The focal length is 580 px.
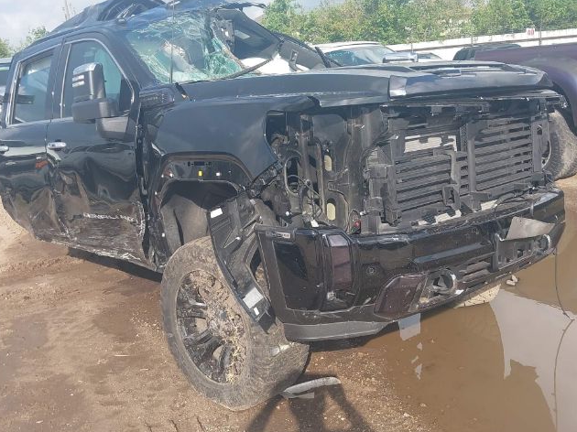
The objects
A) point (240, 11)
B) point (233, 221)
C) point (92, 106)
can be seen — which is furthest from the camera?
point (240, 11)

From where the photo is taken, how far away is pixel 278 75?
2.99 m

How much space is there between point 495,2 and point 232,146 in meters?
31.9

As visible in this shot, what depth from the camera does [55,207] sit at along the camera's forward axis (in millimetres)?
4416

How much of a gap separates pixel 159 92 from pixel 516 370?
98.1 inches

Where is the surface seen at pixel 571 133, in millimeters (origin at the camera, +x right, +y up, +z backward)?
(3149, 924, -6386)

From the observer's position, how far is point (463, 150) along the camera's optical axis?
109 inches

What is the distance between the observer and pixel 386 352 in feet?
11.4

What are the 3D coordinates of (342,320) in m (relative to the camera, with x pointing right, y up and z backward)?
(0.23, -0.44, -2.47)

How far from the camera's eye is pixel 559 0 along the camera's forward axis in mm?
32884

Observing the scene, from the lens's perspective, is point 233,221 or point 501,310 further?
point 501,310

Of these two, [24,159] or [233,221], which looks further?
[24,159]

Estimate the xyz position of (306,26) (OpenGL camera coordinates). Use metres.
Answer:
(0.94, 9.91, -30.14)

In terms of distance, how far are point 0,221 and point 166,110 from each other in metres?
5.66

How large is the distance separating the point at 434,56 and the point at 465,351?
8839mm

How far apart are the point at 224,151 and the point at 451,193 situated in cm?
107

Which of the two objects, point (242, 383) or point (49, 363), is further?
point (49, 363)

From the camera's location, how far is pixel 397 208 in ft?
8.11

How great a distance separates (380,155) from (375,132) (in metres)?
0.10

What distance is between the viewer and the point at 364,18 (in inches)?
1329

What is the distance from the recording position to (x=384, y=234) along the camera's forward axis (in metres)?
2.40

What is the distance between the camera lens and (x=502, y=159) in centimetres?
301

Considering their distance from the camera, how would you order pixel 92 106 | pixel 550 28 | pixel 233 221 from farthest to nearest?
1. pixel 550 28
2. pixel 92 106
3. pixel 233 221
